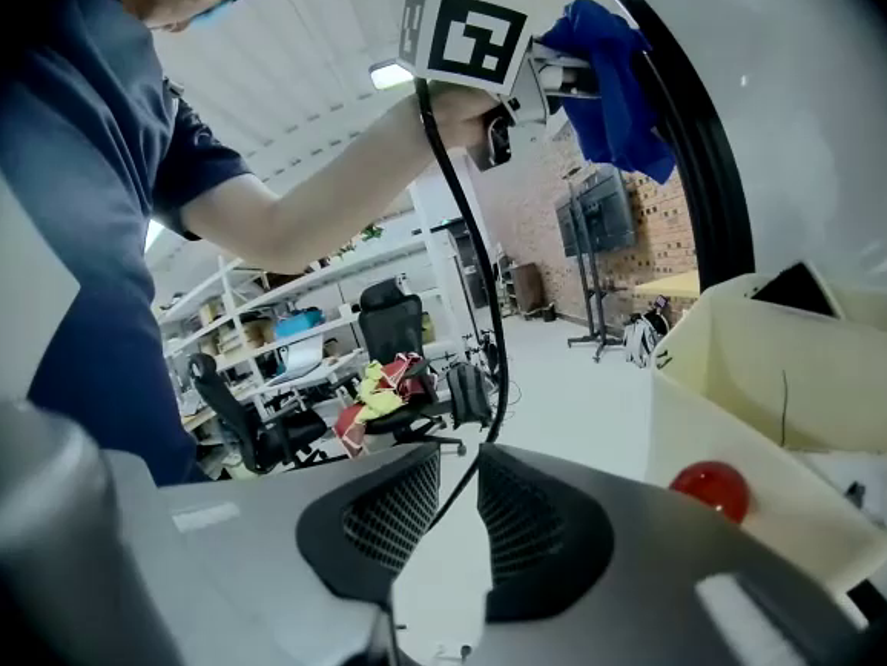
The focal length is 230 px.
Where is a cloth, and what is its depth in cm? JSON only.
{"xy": [385, 389], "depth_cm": 124.0}
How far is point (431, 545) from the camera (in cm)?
78.9
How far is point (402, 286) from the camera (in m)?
1.522
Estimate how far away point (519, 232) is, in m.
4.075
